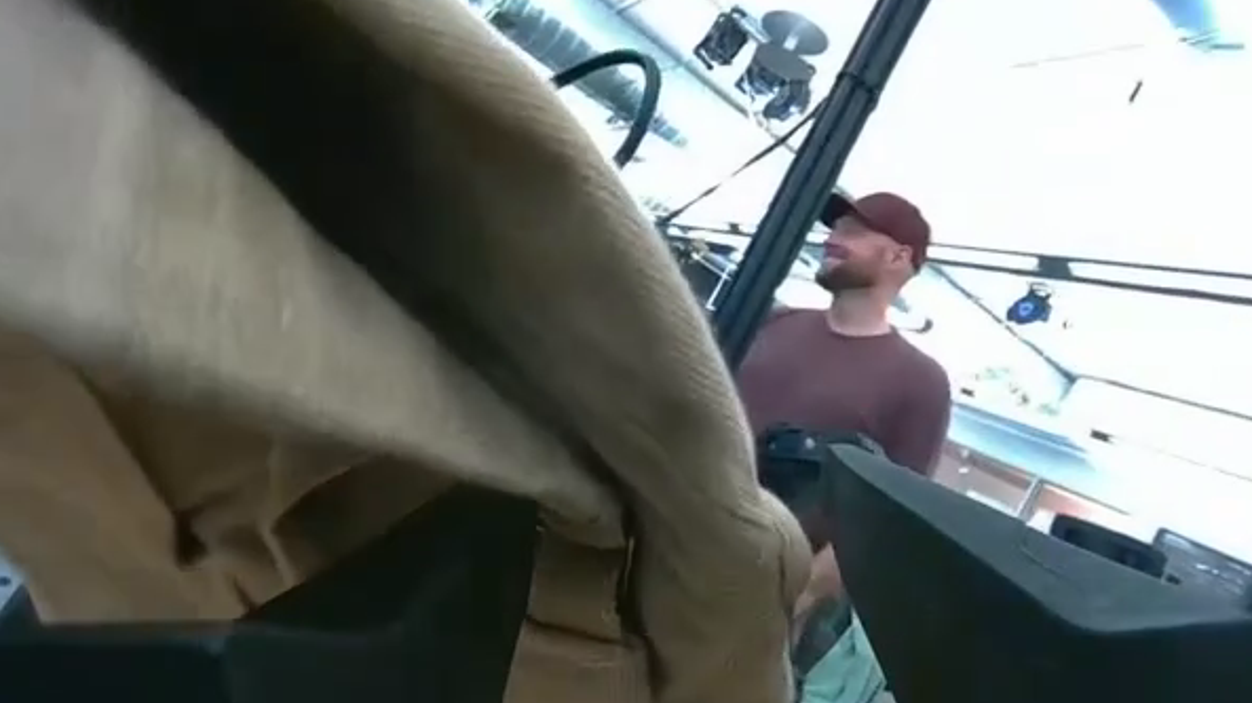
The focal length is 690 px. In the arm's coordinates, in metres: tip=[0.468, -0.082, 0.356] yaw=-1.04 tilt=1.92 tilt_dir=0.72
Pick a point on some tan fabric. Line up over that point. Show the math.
Tan fabric: pixel (100, 328)
Spot straight below the gripper: (565, 680)
Error right in the picture ≈ -0.053 m
Error up in the picture ≈ -0.056 m (measured parallel to the ground, though from here the point appears above the landing spot)
Picture right, in the arm's axes = (cos(yaw), sin(yaw)) = (cos(-1.04), sin(-1.04)) = (0.506, -0.862)
Picture up, in the arm's axes = (-sin(yaw), cos(yaw)) = (0.862, 0.506)
Move = error right × picture right + error up × picture up = -0.053 × (0.506, -0.862) + (-0.056) × (0.862, 0.506) = (-0.075, 0.017) m
Target = tip + move = (0.468, -0.082) + (-0.075, 0.017) = (0.393, -0.065) m
Length of the move = √((-0.075)² + 0.017²) = 0.077 m
Lined up before moving (within 0.02 m)? 0.077 ≥ 0.02, so no
